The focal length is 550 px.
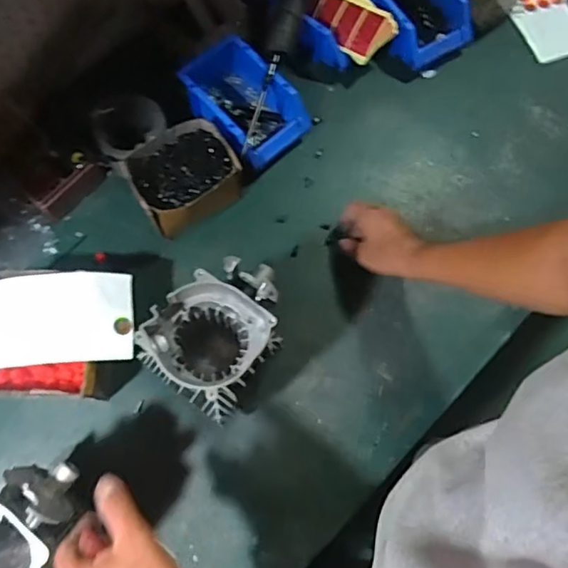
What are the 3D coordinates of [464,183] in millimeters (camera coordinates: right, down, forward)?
(275, -156, 848)

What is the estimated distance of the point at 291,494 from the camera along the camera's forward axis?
709 mm

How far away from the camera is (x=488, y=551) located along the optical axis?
0.995ft

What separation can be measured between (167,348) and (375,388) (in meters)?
0.303

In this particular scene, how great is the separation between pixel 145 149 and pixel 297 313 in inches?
12.49

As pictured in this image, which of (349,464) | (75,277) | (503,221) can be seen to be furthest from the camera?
(503,221)

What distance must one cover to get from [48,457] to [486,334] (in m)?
0.619

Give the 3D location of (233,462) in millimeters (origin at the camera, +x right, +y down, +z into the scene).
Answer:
(-66, 227, 714)

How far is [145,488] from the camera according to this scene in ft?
2.281

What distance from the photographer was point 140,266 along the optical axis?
31.14 inches

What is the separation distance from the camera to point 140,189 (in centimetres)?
74.1

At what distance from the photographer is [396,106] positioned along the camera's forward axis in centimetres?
89.9

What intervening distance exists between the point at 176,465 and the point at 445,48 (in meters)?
0.758

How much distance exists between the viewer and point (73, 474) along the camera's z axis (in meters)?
0.546

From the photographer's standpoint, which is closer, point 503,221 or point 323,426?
point 323,426

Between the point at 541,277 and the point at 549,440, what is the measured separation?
0.956ft

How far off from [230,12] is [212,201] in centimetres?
32.9

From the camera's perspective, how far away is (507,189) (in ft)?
2.767

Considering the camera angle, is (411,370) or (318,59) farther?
(318,59)

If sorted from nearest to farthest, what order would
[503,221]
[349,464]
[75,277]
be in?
[75,277] < [349,464] < [503,221]

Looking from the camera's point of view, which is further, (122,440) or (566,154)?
(566,154)

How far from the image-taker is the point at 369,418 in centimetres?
73.9

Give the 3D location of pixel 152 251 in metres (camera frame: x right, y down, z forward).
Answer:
(-0.194, -0.049, 0.797)
